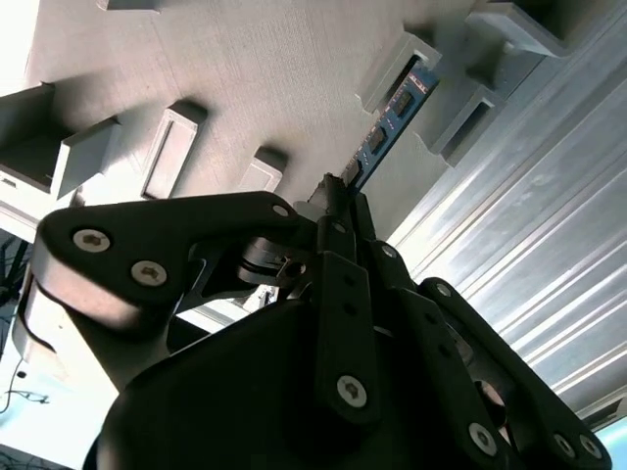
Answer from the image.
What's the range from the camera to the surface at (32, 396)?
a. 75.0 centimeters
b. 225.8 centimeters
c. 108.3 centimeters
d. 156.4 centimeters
d
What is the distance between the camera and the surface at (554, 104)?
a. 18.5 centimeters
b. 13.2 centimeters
a
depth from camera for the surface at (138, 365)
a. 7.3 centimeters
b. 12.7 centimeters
a
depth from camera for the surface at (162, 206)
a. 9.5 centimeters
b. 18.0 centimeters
a
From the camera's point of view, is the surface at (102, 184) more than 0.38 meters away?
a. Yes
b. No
b
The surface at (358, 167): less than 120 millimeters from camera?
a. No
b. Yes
a
